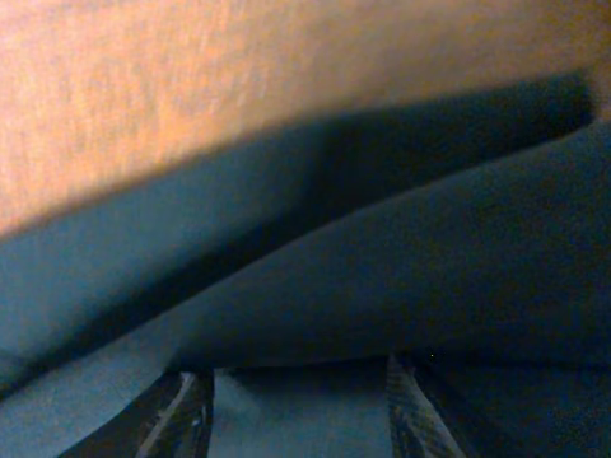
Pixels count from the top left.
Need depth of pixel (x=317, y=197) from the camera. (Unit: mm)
109 mm.

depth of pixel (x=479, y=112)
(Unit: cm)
9.8 cm.

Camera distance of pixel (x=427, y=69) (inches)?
3.9 in.

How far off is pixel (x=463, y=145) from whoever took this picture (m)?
0.100 m.

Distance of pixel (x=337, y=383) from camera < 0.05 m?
No.

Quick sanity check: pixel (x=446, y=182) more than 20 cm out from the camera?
No.

